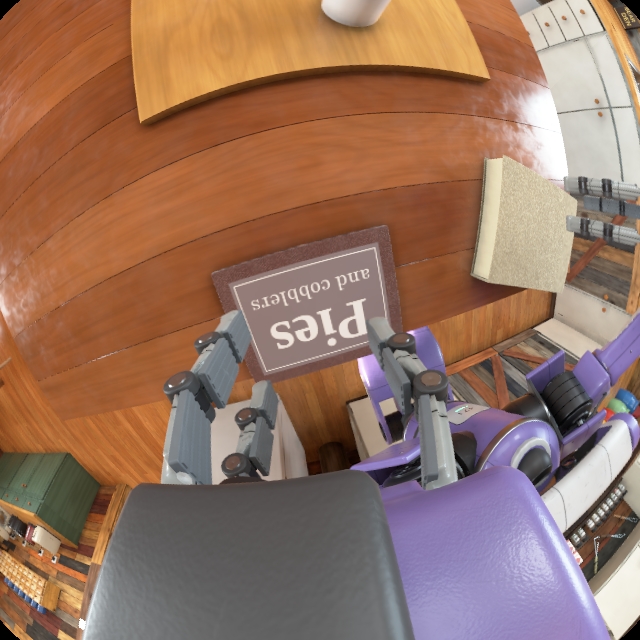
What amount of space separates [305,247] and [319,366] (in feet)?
0.628

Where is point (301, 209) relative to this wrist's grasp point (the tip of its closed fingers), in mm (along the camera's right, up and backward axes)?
(-22, 176, -189)

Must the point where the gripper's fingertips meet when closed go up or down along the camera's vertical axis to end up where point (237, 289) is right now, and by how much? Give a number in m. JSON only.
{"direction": "up", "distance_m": 0.068}

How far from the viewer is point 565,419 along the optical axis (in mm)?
325

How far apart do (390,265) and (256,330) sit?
0.728ft

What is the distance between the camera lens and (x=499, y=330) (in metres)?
1.699

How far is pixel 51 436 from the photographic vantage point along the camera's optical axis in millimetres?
1451

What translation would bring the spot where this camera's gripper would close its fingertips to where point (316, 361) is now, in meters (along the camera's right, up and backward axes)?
(-0.003, -0.042, -0.270)

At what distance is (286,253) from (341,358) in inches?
7.48

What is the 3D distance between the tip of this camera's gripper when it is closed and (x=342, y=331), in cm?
25.9

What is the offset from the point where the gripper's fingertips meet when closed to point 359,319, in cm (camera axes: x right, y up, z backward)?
(6.4, 2.6, -25.3)

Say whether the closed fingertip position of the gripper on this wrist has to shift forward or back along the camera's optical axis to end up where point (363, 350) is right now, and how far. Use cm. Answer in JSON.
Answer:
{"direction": "forward", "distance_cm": 27.7}

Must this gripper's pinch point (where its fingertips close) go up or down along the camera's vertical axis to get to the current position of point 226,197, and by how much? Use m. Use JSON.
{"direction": "up", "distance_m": 0.191}

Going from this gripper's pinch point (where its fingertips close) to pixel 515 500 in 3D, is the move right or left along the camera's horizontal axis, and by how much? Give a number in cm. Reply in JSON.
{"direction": "right", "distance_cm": 3.4}

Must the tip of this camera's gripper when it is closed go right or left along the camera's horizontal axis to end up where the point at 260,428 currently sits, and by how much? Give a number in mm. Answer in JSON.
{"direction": "left", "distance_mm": 30}

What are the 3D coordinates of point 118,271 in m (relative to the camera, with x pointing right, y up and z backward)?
(-0.313, 0.075, -0.323)

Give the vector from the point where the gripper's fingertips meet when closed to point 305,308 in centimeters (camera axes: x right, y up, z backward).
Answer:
(-1.8, 4.2, -23.2)

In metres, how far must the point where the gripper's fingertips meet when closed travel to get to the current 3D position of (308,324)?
0.244

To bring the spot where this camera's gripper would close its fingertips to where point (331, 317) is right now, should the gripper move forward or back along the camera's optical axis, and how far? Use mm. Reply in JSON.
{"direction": "forward", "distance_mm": 244}

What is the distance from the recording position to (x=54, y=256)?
0.929 ft
